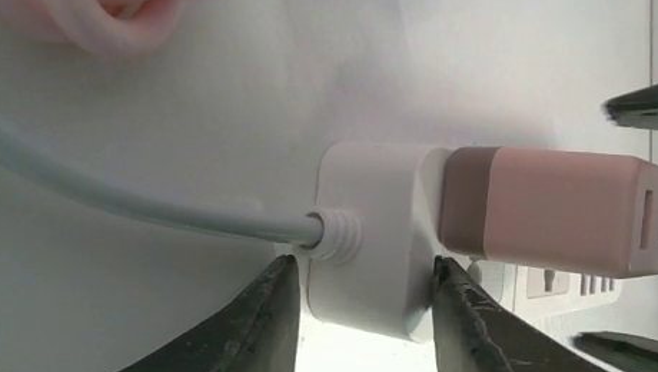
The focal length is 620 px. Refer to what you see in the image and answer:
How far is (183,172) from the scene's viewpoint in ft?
0.43

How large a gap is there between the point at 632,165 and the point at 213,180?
0.291 ft

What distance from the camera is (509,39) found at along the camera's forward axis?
0.754 ft

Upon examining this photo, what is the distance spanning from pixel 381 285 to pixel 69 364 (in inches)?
2.62

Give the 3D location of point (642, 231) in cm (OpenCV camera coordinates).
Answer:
(6.8, 1.0, 12.8)

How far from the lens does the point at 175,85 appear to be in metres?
0.13

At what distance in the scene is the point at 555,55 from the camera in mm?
261

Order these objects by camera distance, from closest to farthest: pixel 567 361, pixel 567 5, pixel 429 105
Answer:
pixel 567 361, pixel 429 105, pixel 567 5

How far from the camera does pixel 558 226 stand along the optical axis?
12.7 centimetres

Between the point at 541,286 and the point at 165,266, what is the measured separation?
120mm

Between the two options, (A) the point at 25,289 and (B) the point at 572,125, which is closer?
(A) the point at 25,289

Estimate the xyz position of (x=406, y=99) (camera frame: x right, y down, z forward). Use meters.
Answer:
(0.024, -0.026, 0.186)

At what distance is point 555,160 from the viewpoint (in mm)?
130

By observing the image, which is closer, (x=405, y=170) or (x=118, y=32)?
(x=118, y=32)

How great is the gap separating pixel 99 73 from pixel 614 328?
32.0 cm

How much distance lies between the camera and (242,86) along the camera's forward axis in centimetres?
14.1

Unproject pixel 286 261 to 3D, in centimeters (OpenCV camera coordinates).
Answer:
(-0.9, 1.7, 14.0)

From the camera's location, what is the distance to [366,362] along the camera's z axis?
0.18 meters

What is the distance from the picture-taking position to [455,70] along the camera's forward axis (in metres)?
0.20

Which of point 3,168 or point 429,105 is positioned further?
point 429,105

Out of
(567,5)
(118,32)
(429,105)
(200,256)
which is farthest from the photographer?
(567,5)

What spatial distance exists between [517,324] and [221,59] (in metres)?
0.08
